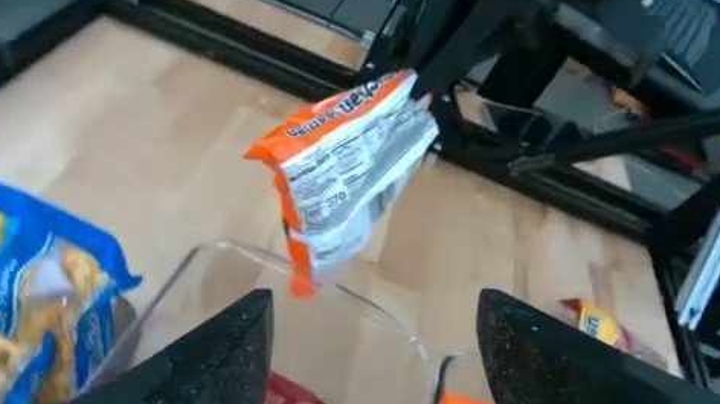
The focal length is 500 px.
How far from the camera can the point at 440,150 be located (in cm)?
58.9

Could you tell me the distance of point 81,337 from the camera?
223mm

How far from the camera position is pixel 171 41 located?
0.562 m

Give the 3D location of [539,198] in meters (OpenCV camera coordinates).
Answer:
(0.213, -0.003, 0.606)

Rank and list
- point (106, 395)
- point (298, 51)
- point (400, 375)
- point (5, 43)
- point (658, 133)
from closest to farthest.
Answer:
point (106, 395)
point (400, 375)
point (5, 43)
point (658, 133)
point (298, 51)

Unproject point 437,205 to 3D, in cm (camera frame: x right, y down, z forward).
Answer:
(8.2, 0.4, 53.9)

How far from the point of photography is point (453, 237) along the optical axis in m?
0.515

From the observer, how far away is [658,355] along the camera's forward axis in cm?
47.4

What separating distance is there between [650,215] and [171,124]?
0.575 metres

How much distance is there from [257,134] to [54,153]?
18.9cm

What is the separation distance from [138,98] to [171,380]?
1.591 ft

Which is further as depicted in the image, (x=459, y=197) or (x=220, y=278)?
(x=459, y=197)

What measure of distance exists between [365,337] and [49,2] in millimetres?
2059

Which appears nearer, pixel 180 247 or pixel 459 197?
pixel 180 247

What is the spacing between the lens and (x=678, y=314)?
55.1cm

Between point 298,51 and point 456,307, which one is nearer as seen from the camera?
point 456,307

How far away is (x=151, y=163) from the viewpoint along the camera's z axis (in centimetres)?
43.8

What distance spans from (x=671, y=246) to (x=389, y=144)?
0.480 metres

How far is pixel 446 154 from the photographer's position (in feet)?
1.939

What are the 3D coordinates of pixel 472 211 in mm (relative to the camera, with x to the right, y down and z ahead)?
(122, 11, 552)

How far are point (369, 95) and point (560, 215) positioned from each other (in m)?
0.401

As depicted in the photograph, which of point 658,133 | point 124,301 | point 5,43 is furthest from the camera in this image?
point 658,133

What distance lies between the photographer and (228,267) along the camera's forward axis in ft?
1.300
